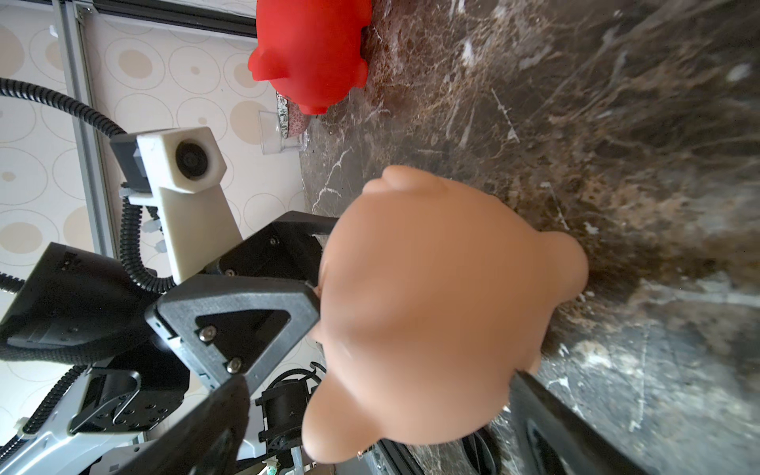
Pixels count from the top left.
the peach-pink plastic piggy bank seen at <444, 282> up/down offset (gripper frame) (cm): 3.6 up
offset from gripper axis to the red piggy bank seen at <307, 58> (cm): 6.8 to the left, 11.5 up
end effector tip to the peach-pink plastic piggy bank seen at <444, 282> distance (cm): 4.3
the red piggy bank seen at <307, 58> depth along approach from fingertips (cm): 22.3
